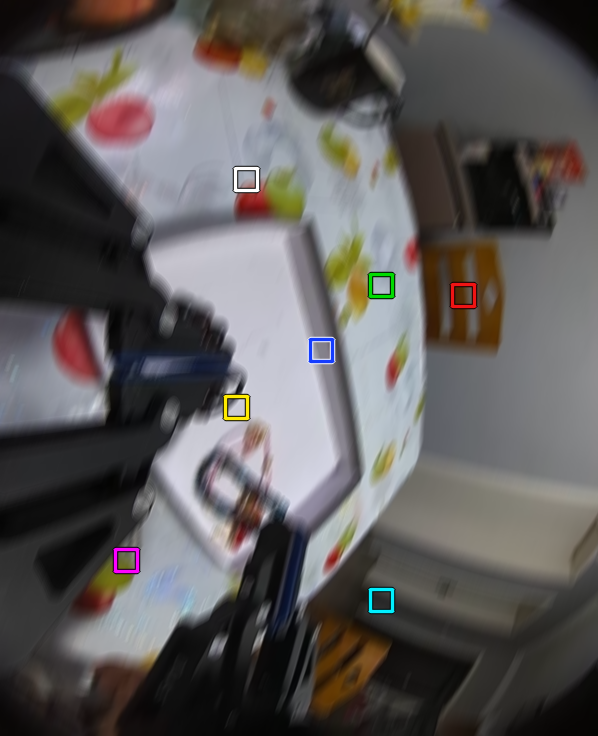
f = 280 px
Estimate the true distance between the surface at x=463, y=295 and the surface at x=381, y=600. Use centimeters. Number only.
366.0
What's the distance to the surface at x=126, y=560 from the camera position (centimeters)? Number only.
16.1
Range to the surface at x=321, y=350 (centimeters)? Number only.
28.0
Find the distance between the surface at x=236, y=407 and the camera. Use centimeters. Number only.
23.0
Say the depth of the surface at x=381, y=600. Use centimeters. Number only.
258.1
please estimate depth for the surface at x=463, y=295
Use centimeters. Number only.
91.6
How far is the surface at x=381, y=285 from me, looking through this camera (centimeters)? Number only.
38.6
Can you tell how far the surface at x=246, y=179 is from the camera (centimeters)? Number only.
20.8
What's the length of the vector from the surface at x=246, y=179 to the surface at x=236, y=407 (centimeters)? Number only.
20.0
